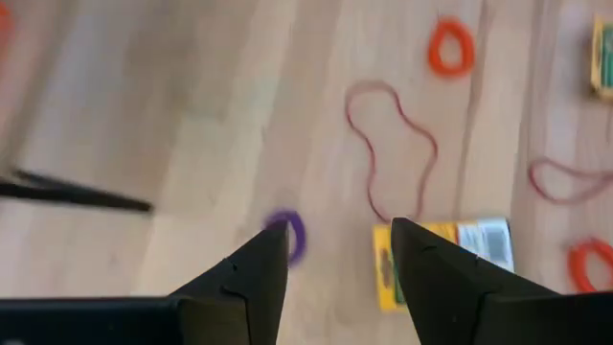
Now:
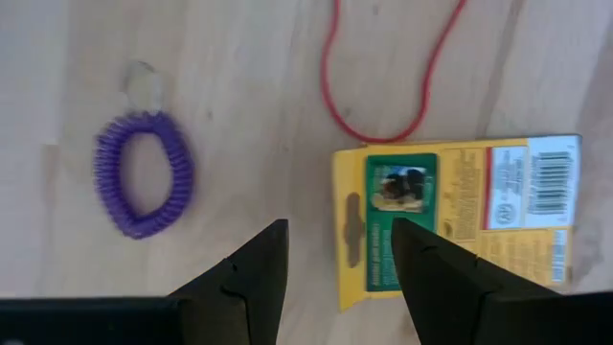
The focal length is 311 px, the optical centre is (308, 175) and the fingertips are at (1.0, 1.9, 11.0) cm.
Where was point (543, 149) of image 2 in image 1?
[486, 225]
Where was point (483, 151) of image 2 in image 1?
[451, 226]
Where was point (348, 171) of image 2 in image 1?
[381, 235]
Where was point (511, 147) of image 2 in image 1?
[468, 224]
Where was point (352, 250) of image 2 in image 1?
[385, 278]
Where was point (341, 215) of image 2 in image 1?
[378, 259]
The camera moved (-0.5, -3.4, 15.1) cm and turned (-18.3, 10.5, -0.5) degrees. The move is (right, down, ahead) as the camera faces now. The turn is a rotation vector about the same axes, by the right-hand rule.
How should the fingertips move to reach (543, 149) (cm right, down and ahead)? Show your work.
Same point in image 1: (486, 225)
Lens distortion: small
With the camera's turn undone = (486, 225) rotated by (18.3, -10.5, 0.5) degrees = (417, 126)
Disparity in x = 417 - 543 = -126 px
Pixels from centre = 417 - 308 = 109 px
Depth = (focal length · move right - pixels from centre · move ahead) / disparity = (311 · (-0.5) - 109 · 15.1) / (-126) = (-155.5 - 1645.9) / (-126) = -1801.4 / (-126) = 14.3 cm
Right of the camera ≈ 10.9 cm
Down from the camera ≈ -1.3 cm
From the fingertips = (right, down, depth) - fingertips = (10.9, -1.3, 14.3) - (1.0, 1.9, 11.0) = (9.9, -3.2, 3.3) cm
Between the fingers? no
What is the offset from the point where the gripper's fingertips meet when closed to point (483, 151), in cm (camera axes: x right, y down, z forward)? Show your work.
Same point in image 1: (451, 226)
Lens distortion: small
With the camera's turn undone = (451, 226) rotated by (18.3, -10.5, 0.5) degrees = (386, 126)
Disparity in x = 386 - 483 = -97 px
Pixels from centre = 386 - 308 = 78 px
Depth = (focal length · move right - pixels from centre · move ahead) / disparity = (311 · (-0.5) - 78 · 15.1) / (-97) = (-155.5 - 1177.8) / (-97) = -1333.3 / (-97) = 13.7 cm
Right of the camera = (x - centre x) · depth / focal length = (483 - 308) · 13.7 / 311 = 7.7 cm
Down from the camera = (y - centre y) · depth / focal length = (151 - 175) · 13.7 / 311 = -1.1 cm
From the fingertips = (right, down, depth) - fingertips = (7.7, -1.1, 13.7) - (1.0, 1.9, 11.0) = (6.7, -3.0, 2.7) cm
Between the fingers? no
